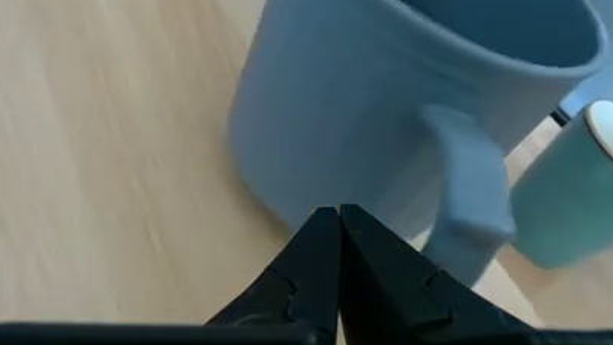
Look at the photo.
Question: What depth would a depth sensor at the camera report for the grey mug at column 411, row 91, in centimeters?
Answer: 12.5 centimeters

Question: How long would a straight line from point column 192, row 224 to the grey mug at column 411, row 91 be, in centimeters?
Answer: 7.7 centimeters

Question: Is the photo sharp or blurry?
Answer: Somewhat blurry

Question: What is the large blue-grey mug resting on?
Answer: A light wood-look surface

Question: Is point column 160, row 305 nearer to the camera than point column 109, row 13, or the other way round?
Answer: Point column 160, row 305

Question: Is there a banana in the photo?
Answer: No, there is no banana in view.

